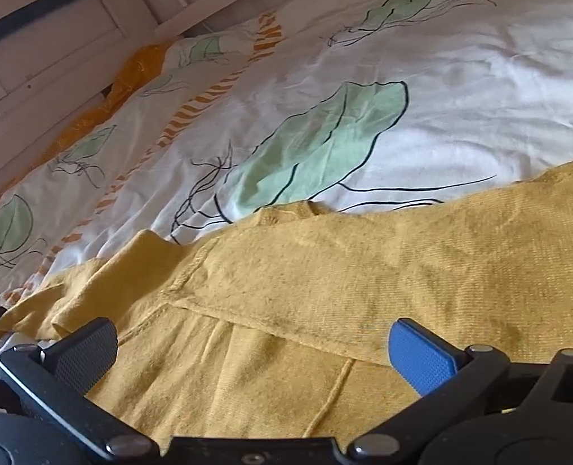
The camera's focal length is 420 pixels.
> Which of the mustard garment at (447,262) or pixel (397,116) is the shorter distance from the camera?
mustard garment at (447,262)
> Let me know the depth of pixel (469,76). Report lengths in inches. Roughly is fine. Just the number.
14
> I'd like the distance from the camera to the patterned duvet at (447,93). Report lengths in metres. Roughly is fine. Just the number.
0.35
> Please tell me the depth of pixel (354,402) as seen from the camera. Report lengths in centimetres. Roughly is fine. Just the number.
17
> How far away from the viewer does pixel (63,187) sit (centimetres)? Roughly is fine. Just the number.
73
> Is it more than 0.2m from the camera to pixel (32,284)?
Yep
